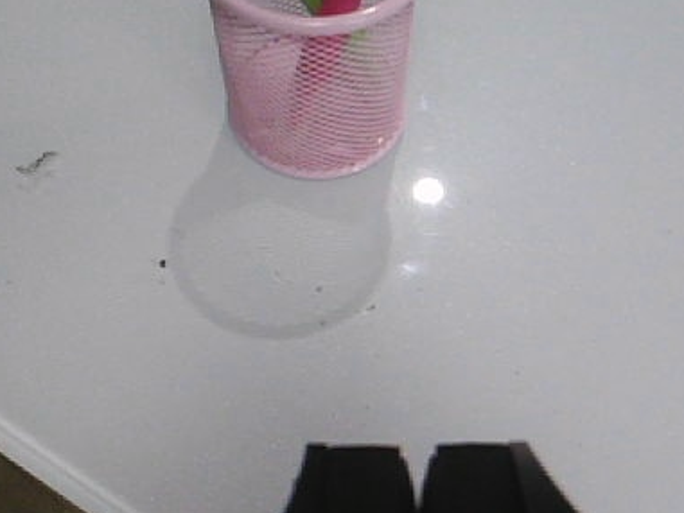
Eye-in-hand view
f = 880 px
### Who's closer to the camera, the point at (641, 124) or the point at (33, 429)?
point at (33, 429)

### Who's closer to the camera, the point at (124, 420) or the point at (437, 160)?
point at (124, 420)

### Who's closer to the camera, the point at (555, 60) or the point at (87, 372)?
point at (87, 372)

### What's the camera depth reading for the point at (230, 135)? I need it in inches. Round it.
16

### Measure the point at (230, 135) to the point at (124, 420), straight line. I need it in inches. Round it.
5

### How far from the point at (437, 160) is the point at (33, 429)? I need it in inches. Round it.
8

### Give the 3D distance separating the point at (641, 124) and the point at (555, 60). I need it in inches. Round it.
2

